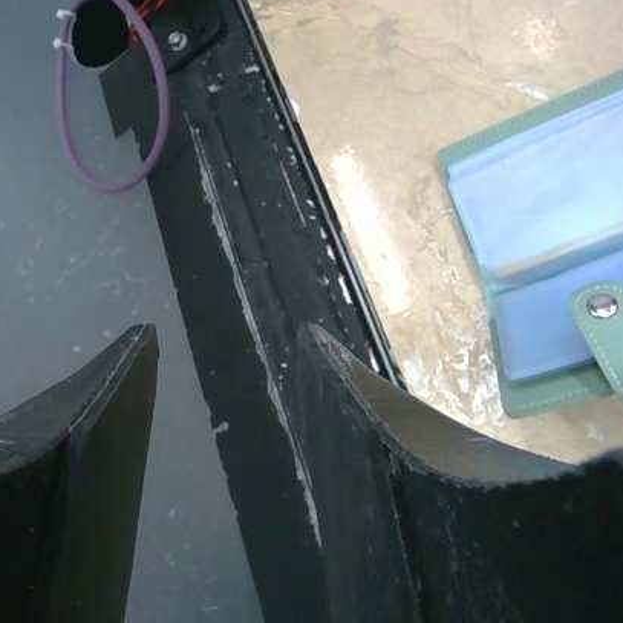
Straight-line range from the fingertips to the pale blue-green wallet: 20.6 cm.
